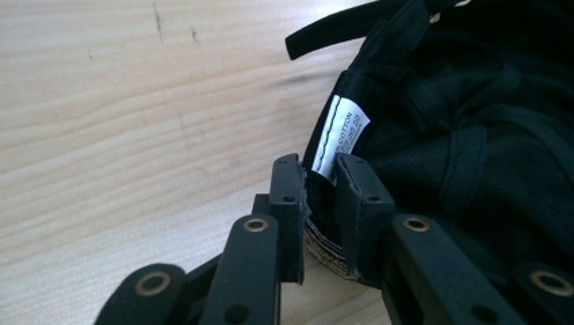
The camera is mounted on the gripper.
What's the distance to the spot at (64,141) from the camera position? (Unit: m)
0.149 meters
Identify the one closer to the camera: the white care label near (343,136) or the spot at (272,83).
The white care label near (343,136)
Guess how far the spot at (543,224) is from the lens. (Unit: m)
0.099 meters
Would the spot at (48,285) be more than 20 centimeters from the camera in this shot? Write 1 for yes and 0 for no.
0
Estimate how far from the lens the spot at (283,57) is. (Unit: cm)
19.4 centimeters
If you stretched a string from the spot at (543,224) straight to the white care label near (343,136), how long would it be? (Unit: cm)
7.4 centimeters
